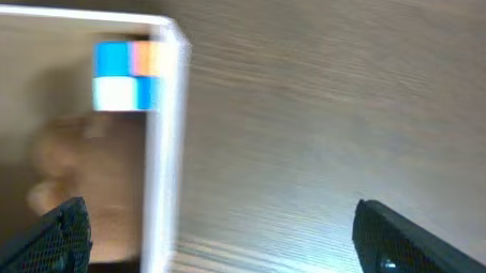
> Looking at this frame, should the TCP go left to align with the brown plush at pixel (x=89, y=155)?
yes
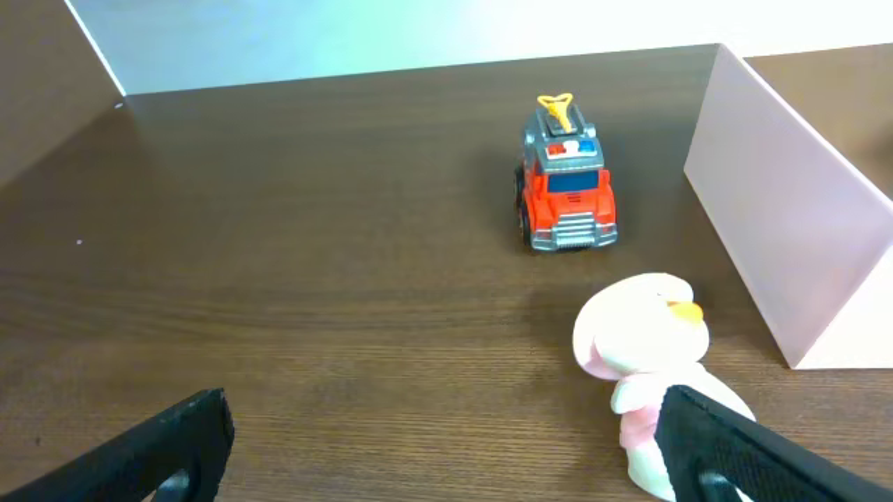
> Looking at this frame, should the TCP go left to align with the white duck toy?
no
